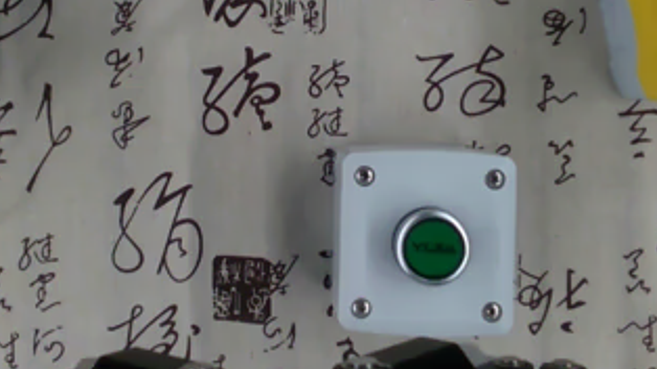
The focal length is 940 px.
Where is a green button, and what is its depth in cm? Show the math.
Position in the image: (434, 248)
Edge pixels: (406, 235), (462, 263)
Apparent span = √((462 - 406)² + (263 - 235)²) = 63 px
Real span ≈ 2.4 cm
Depth = focal length × real span / apparent span = 940 × 2.4 / 63 = 35.8 cm
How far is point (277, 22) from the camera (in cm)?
43.9
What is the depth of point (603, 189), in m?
0.446
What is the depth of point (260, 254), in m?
0.442
